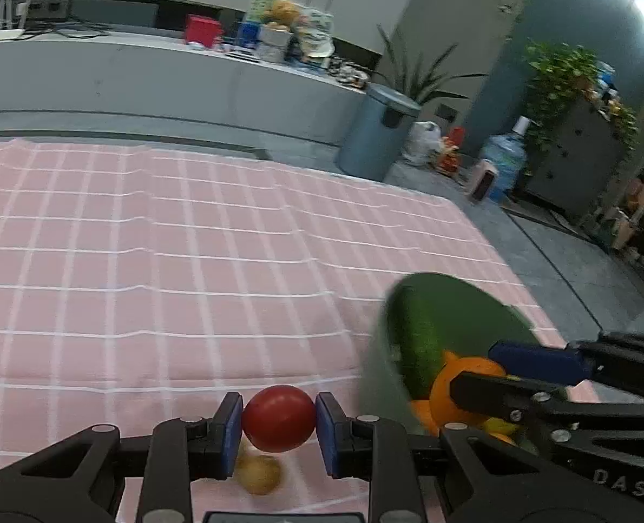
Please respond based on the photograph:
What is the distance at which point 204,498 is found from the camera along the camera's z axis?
0.203 meters

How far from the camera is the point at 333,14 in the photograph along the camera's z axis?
65.81 inches

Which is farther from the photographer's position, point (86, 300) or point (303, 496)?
point (86, 300)

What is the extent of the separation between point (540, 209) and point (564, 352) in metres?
3.153

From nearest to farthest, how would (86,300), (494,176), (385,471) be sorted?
(385,471) → (86,300) → (494,176)

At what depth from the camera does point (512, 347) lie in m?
0.196

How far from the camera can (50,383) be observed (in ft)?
0.701

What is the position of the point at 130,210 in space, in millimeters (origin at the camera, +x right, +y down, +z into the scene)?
(-193, -56, 378)

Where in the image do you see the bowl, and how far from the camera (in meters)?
(460, 313), 0.361 meters

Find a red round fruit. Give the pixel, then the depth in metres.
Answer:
(278, 417), 0.146 metres

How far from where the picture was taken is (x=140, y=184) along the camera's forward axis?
0.419 meters

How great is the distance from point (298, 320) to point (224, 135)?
1.404m

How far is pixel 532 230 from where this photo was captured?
2294 mm

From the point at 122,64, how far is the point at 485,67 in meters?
1.964

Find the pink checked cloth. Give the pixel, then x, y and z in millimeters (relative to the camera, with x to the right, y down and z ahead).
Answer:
(64,269), at (-213, 2, 289)

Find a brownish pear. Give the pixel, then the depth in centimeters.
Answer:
[259,473], 21.2 centimeters

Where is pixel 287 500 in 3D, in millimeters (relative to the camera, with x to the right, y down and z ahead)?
(-19, 150, 224)

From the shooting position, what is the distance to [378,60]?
190.9 cm

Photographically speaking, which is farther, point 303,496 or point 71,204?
point 71,204

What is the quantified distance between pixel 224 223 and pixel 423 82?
183.5 centimetres

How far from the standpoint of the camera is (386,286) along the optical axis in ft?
1.462
